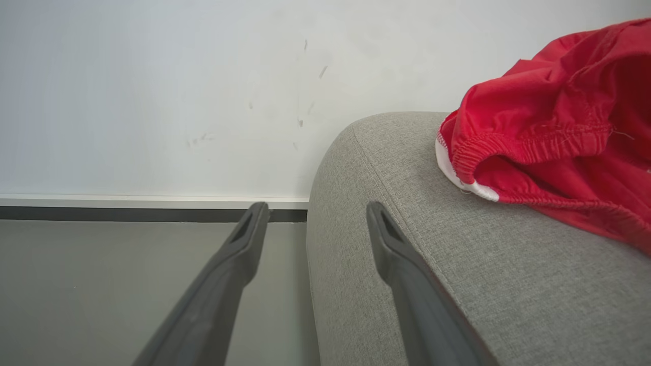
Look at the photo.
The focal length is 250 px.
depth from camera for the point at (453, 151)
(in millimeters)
158 mm
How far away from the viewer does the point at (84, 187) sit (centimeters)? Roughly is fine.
46 cm
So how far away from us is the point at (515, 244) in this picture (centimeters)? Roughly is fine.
14 cm
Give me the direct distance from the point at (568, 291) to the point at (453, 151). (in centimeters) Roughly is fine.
10 cm
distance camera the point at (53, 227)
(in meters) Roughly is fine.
0.48 m
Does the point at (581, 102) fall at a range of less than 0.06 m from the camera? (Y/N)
N
